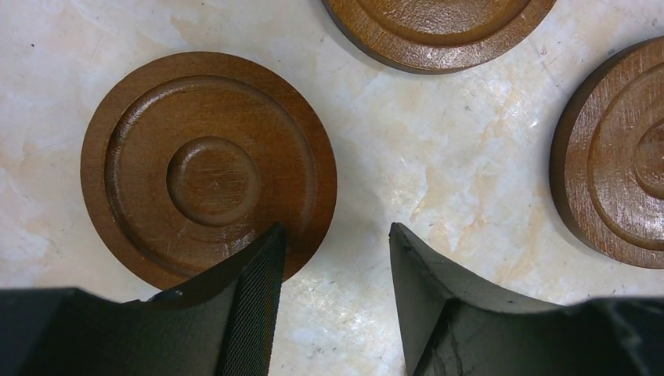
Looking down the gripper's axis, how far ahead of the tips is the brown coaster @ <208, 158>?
roughly 2.4 cm
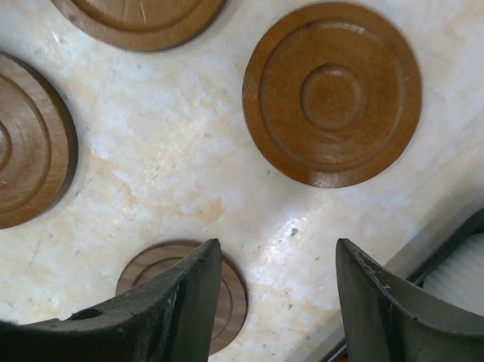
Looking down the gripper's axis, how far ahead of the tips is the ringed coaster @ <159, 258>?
roughly 3.9 cm
